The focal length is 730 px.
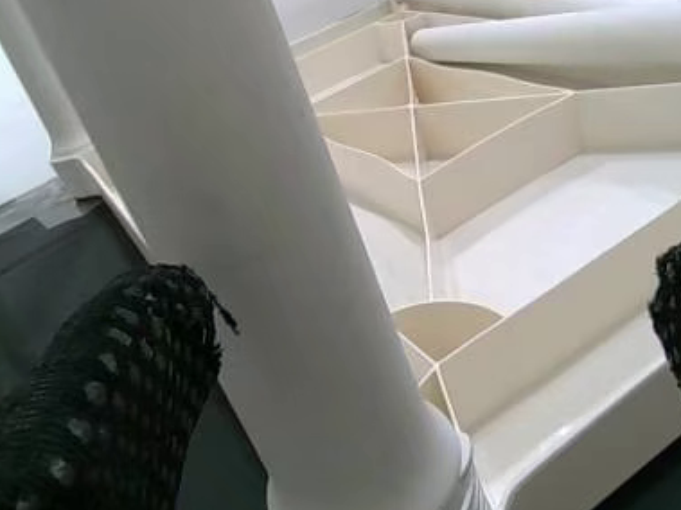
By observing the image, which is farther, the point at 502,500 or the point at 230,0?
the point at 502,500

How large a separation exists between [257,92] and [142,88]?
0.055 ft

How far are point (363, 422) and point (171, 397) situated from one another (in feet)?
0.205

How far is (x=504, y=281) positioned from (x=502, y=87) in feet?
0.520

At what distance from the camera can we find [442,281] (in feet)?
0.906

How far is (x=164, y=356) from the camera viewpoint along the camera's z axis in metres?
0.082

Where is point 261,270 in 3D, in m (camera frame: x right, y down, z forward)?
(-0.013, 0.002, 0.119)

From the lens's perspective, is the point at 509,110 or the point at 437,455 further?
the point at 509,110

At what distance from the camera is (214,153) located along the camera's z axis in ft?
0.364

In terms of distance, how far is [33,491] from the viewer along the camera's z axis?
0.190 ft

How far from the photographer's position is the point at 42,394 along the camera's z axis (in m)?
0.066

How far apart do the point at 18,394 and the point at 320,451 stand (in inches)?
3.17

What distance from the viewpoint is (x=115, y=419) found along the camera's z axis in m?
0.069

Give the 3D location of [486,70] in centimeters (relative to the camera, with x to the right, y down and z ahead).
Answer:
(8.3, -10.5, 40.6)

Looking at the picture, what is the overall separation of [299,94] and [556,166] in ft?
0.767

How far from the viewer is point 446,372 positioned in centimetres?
19.8

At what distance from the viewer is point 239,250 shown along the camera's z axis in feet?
0.385

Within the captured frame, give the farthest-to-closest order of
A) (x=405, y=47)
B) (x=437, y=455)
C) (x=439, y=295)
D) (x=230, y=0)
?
(x=405, y=47), (x=439, y=295), (x=437, y=455), (x=230, y=0)

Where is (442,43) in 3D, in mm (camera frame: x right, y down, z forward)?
(62, -128, 435)

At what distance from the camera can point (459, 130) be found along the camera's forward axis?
36.2 cm

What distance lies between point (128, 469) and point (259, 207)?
0.180 ft

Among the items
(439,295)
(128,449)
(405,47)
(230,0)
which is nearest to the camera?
(128,449)

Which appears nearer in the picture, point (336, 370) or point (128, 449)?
point (128, 449)
